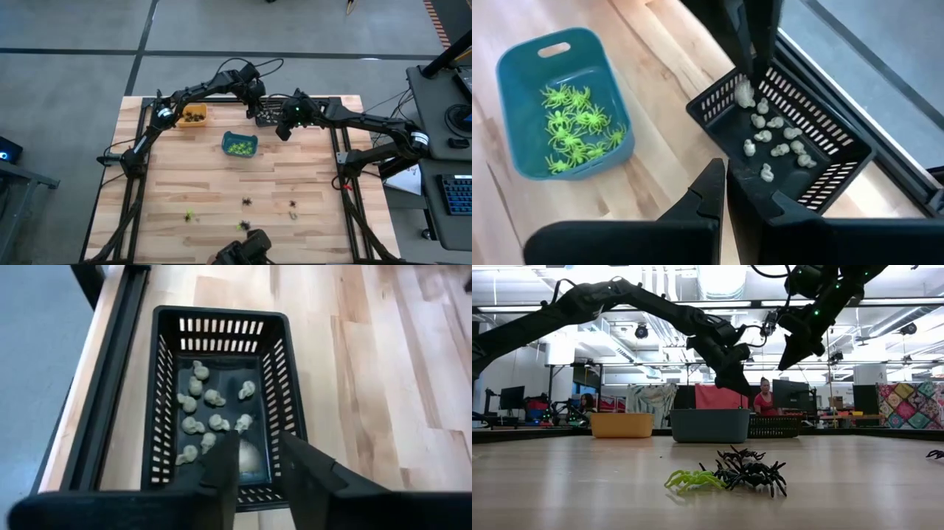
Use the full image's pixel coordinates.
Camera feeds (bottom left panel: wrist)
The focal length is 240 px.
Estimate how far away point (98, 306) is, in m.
0.238
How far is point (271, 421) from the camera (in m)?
0.214
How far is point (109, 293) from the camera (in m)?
0.242
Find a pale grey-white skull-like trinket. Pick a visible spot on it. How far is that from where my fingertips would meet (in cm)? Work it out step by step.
Where the fingertips would meet: pixel (260, 441), depth ≈ 11.0 cm
Pale grey-white skull-like trinket: pixel (248, 458), depth ≈ 21.1 cm
Forward = object depth − fingertip depth = 21.1 − 11.0 = 10.1 cm
Right of the fingertips ≈ -0.1 cm
Down from the fingertips ≈ 3.3 cm
Total distance = √(forward² + right² + down²) = √(10.1² + (-0.1)² + 3.3²) = 10.6 cm
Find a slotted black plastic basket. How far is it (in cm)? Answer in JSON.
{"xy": [166, 382], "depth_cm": 19.9}
